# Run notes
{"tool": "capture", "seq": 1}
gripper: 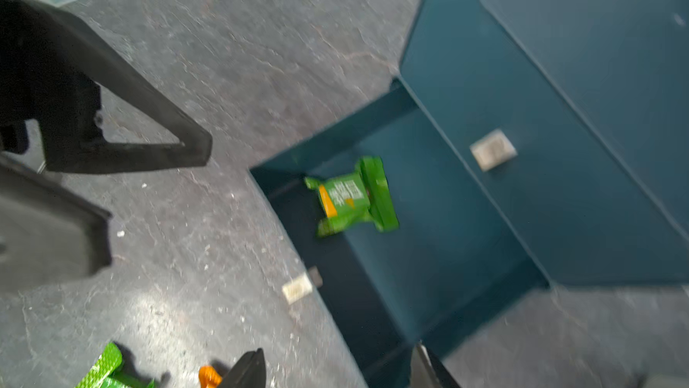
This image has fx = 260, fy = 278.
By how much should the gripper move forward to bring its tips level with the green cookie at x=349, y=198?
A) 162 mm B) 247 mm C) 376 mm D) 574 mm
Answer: A
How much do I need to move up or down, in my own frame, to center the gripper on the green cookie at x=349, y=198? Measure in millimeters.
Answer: 2 mm up
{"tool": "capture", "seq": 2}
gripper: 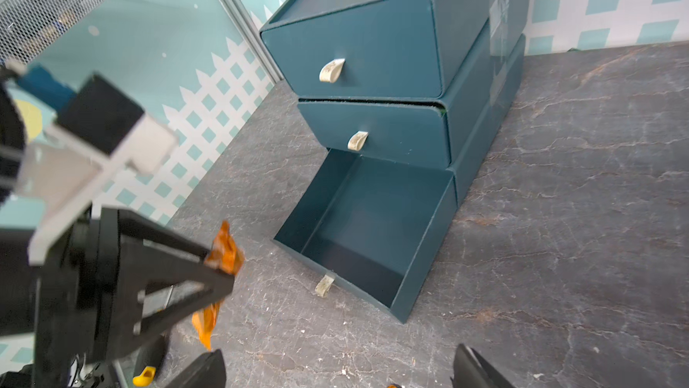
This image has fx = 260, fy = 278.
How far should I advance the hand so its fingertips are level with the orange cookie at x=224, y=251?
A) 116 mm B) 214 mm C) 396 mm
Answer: A
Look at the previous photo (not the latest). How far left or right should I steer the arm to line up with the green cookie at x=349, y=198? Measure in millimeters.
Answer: 13 mm right
